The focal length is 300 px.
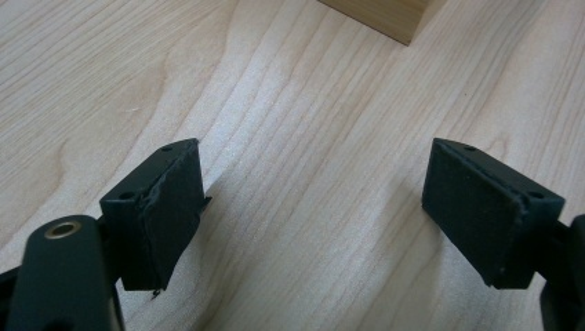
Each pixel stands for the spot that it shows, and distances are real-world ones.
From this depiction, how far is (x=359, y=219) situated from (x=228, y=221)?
0.04m

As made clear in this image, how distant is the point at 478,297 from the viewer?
0.293 ft

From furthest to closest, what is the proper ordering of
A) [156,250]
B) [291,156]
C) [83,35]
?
[83,35]
[291,156]
[156,250]

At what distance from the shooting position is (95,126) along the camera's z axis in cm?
11.4

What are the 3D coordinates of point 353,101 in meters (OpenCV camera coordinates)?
(0.024, -0.026, 0.119)

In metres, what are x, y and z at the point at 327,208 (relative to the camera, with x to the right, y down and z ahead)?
(0.012, 0.014, 0.101)

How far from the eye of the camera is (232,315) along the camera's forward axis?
8.7cm

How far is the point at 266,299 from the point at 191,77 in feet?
0.30

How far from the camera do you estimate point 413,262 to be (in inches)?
3.68

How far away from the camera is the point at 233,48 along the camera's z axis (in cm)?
13.1

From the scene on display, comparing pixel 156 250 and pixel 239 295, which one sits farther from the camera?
pixel 239 295

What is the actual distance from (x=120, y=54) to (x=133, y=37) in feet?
0.03

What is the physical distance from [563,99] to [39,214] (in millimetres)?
200

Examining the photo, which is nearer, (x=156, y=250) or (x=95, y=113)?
(x=156, y=250)

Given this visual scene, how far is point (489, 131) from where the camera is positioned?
0.11 metres

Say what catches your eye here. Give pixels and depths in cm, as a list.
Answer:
- box (380, 14): 12.7 cm

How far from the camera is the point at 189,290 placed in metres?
0.09

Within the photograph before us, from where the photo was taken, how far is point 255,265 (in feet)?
0.30
